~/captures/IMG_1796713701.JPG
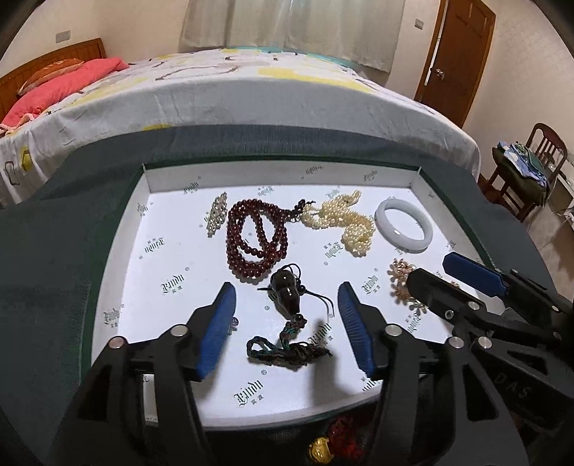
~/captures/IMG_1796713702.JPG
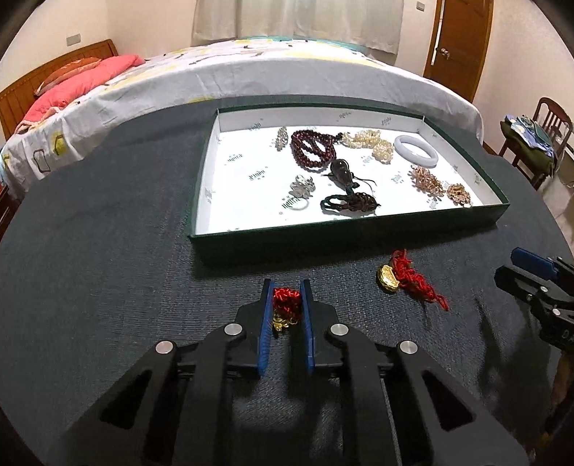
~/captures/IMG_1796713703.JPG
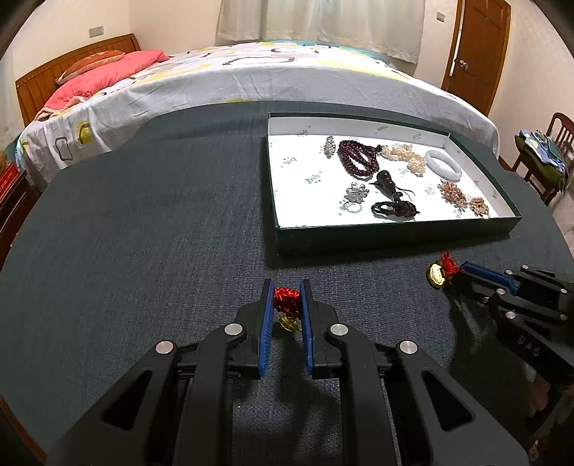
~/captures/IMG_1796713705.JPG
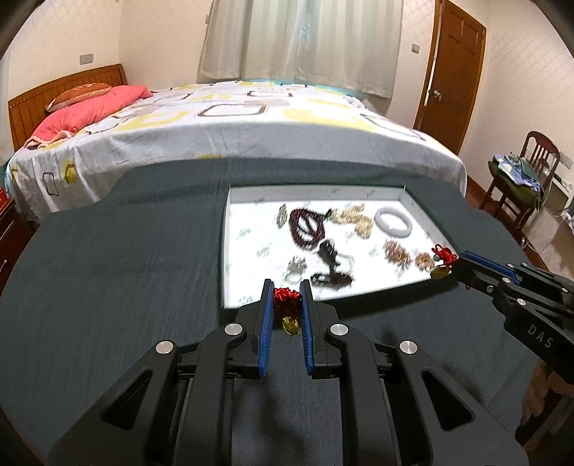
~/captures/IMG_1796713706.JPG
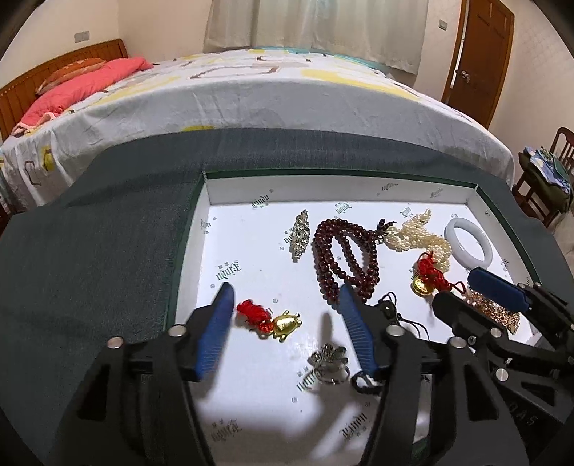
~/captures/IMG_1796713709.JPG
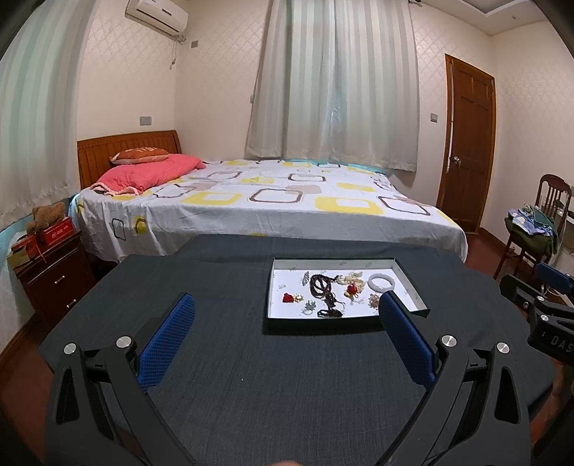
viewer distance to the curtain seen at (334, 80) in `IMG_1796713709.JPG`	1666 millimeters
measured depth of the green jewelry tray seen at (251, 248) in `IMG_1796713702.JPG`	136 millimeters
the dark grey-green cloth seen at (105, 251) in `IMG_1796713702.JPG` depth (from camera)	148 millimeters
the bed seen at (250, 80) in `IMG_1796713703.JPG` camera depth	434 millimeters
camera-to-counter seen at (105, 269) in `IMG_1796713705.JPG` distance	225 millimeters
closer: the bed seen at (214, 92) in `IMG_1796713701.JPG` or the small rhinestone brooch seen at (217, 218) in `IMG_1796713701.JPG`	the small rhinestone brooch
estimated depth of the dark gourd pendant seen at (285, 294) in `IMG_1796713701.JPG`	140 millimeters
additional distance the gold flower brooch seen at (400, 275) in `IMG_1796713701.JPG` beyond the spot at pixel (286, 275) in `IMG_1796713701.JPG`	23 millimeters
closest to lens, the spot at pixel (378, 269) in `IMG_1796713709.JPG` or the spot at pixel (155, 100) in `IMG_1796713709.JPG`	the spot at pixel (378, 269) in `IMG_1796713709.JPG`
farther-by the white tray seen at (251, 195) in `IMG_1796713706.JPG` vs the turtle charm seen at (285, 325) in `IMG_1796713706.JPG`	68 millimeters
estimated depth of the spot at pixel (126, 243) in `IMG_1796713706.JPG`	163 millimeters
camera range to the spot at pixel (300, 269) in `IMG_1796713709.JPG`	558 millimeters
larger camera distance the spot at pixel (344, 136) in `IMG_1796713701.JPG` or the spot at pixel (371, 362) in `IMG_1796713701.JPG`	the spot at pixel (344, 136) in `IMG_1796713701.JPG`
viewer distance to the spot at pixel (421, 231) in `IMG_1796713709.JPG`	720 millimeters
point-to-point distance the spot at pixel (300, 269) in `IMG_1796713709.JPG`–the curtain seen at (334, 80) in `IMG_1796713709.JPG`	1893 millimeters
